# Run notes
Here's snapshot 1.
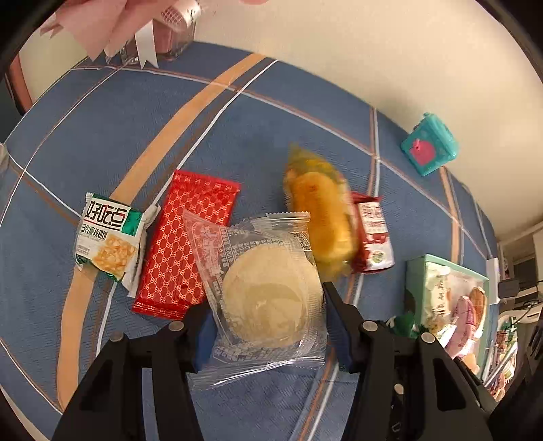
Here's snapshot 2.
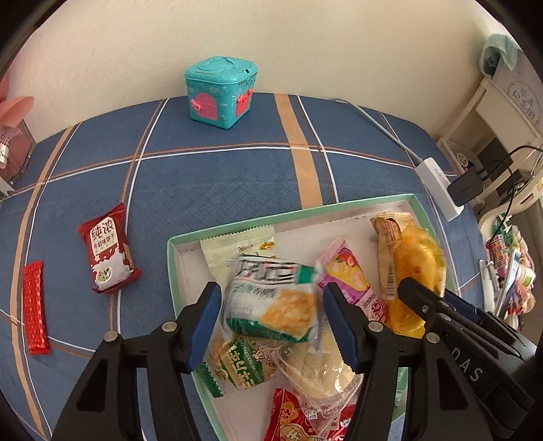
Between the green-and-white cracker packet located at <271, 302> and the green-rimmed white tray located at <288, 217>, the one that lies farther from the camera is the green-rimmed white tray.
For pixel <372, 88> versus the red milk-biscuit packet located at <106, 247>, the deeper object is pixel <372, 88>.
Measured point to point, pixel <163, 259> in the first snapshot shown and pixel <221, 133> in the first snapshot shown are 13.8 cm apart.
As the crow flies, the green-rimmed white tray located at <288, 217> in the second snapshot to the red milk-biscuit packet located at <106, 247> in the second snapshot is 17.6 cm.
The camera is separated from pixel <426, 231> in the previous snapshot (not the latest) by 23.7 cm.
